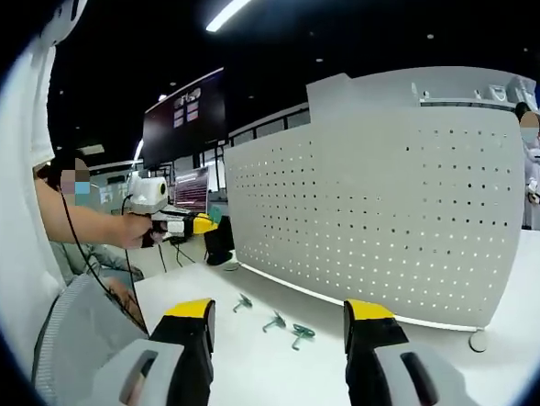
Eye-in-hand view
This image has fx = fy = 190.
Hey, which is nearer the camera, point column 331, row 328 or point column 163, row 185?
point column 331, row 328
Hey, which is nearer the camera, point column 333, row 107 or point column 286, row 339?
point column 286, row 339
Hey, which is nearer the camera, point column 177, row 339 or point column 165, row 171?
point column 177, row 339
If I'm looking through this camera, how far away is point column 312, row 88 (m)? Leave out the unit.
2.767
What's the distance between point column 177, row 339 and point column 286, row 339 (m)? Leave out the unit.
0.292
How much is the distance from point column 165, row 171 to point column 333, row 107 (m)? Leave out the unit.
3.747
